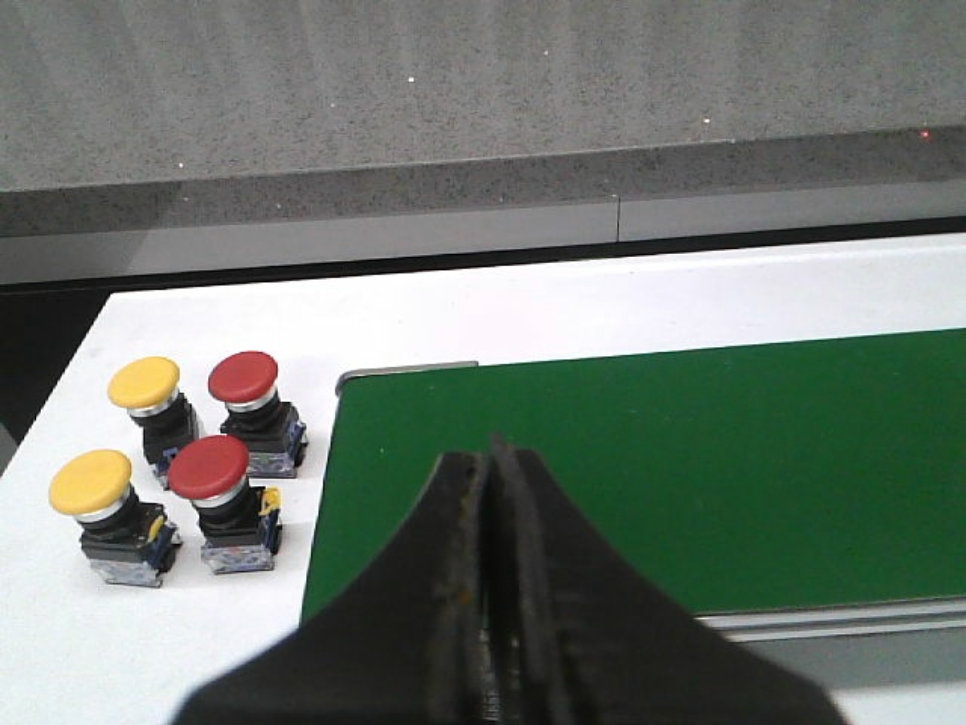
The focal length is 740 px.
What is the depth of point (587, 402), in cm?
38.0
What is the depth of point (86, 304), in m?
0.63
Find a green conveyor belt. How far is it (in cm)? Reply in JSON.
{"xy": [762, 476], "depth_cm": 33.6}
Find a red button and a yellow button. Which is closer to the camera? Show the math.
Red button: at (243, 376), depth ≈ 40.7 cm
Yellow button: at (92, 482), depth ≈ 35.7 cm
Comparison: 35.7 < 40.7
Closer: yellow button
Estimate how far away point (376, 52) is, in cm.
70.9
